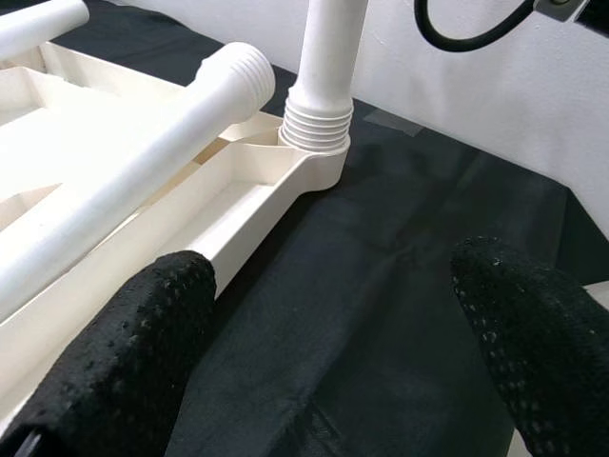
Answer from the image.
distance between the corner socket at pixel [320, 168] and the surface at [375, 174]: 6.5 centimetres
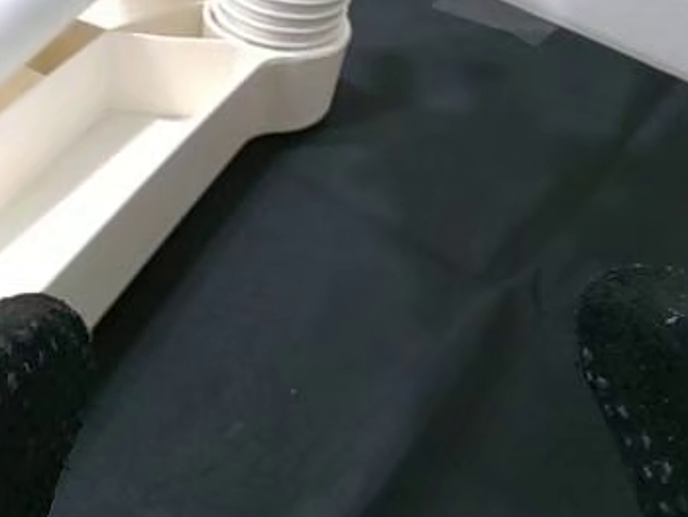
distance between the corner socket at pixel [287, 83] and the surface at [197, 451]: 14.1 centimetres
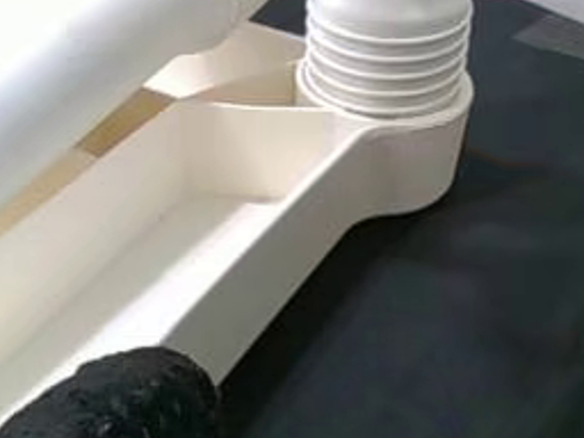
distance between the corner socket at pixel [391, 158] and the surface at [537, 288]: 6.0 centimetres
